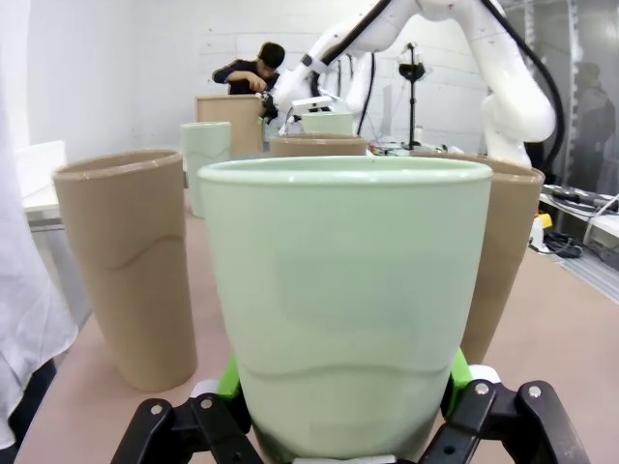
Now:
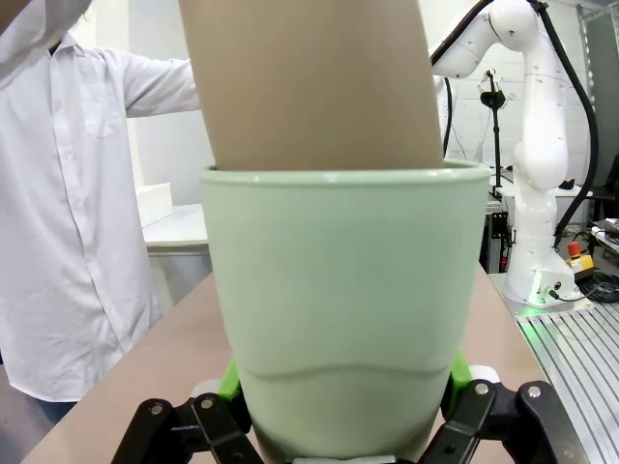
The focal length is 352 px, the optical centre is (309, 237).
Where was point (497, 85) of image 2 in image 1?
[418, 57]
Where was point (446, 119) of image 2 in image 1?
[368, 85]
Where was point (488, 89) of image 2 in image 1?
[408, 61]
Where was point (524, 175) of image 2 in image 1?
[507, 127]
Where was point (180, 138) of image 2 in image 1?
[70, 97]
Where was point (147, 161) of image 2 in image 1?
[35, 121]
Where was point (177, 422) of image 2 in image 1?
on the gripper
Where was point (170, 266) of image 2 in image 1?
[57, 245]
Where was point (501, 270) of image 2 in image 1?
hidden
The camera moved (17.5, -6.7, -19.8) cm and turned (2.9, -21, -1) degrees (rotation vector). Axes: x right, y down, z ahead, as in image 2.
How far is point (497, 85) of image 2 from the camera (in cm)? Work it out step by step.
Match in image 1: (418, 57)
Lens distortion: too large to triangulate
Estimated depth ≈ 170.4 cm
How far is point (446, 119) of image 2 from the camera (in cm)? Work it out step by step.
Match in image 1: (368, 85)
Lens distortion: too large to triangulate
Estimated depth ≈ 166.3 cm
